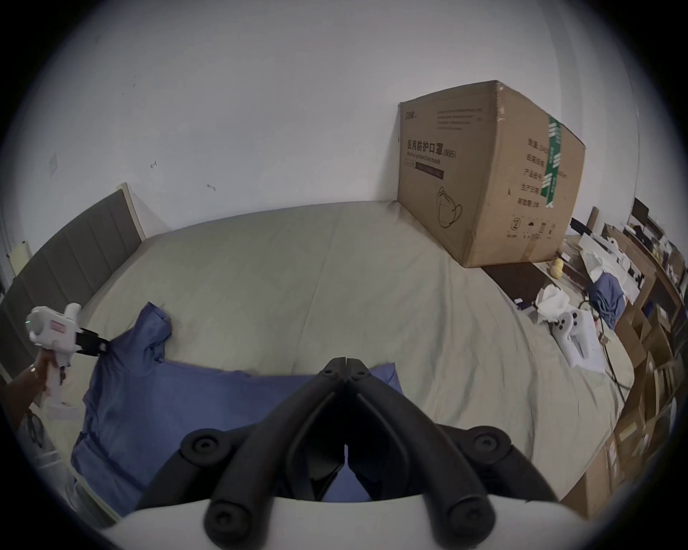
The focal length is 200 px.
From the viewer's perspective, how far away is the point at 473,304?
1.259 ft

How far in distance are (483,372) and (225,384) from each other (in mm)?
418

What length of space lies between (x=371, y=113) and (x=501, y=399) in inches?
41.31

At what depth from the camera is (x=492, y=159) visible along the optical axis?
324 millimetres

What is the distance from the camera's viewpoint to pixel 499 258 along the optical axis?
49.3 centimetres

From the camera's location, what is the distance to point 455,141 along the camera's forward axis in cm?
42.9

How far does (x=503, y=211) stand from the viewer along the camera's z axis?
39.8 cm

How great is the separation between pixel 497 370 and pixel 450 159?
54.6 centimetres

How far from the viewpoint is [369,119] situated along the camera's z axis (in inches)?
28.93

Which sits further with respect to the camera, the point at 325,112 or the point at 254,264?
the point at 325,112

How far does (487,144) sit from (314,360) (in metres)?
0.569

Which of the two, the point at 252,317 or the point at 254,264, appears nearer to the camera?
the point at 252,317

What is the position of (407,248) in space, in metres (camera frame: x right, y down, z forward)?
(0.188, -0.080, 0.574)

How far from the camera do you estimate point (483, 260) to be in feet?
1.613

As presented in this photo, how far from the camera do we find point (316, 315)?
1.245 feet

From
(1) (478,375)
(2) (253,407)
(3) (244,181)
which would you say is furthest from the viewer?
(3) (244,181)

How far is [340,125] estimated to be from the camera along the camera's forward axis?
29.20 inches

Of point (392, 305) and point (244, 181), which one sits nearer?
point (392, 305)

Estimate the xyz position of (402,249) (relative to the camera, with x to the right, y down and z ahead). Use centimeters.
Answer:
(16.9, -7.4, 56.7)

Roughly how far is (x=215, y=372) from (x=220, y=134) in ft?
3.132

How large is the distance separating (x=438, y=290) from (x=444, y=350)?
159mm

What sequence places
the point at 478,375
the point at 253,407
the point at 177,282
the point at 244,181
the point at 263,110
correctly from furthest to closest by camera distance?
the point at 244,181 > the point at 263,110 > the point at 177,282 > the point at 478,375 > the point at 253,407

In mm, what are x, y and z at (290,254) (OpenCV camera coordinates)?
(-149, -58, 558)
